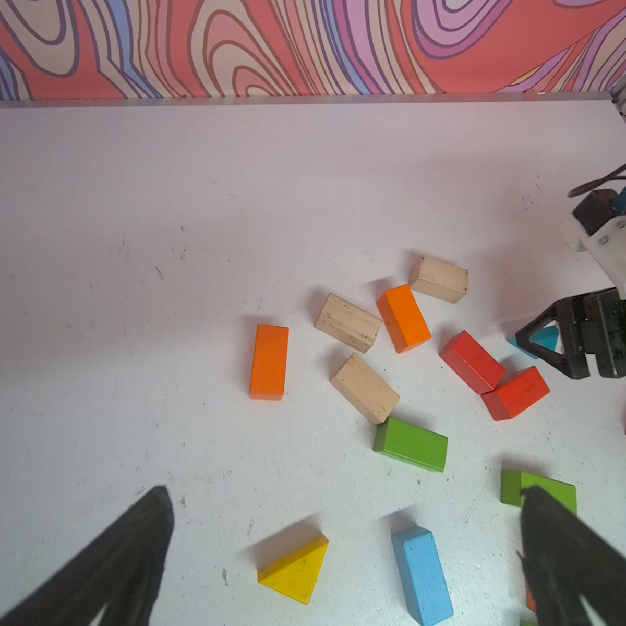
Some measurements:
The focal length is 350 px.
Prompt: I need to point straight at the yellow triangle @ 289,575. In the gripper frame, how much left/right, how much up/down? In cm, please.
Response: 4 cm left and 20 cm down

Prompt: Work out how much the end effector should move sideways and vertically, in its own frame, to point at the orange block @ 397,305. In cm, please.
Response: 6 cm right and 8 cm down

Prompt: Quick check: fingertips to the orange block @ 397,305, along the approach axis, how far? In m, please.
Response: 0.27 m

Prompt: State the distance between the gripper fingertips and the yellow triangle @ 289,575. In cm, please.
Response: 22 cm

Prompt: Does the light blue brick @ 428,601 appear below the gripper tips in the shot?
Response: yes

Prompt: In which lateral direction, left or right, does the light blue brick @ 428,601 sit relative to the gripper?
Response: right

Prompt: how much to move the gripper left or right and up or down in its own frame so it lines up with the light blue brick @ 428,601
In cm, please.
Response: 7 cm right and 23 cm down

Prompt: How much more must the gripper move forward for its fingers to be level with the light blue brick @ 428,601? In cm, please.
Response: 9 cm

